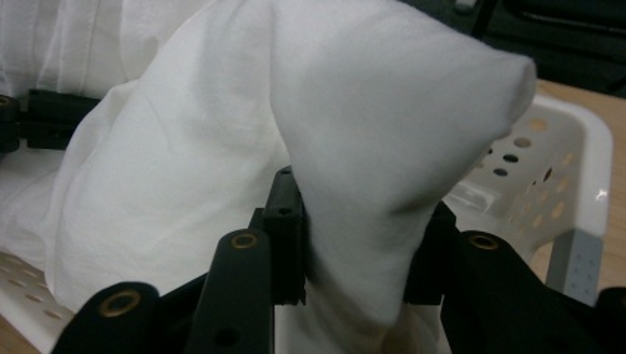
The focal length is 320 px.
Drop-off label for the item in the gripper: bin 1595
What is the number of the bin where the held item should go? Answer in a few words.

Bin 1595

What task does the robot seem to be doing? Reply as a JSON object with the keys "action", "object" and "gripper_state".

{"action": "handling laundry or fabric at a container", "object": "white fabric", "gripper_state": "holding the fabric between its jaws"}

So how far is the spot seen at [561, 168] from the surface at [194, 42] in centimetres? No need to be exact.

18 cm

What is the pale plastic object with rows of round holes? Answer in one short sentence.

It is a white plastic basket.

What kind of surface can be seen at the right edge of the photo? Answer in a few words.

A light wood-coloured surface

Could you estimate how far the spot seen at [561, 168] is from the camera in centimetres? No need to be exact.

16 cm

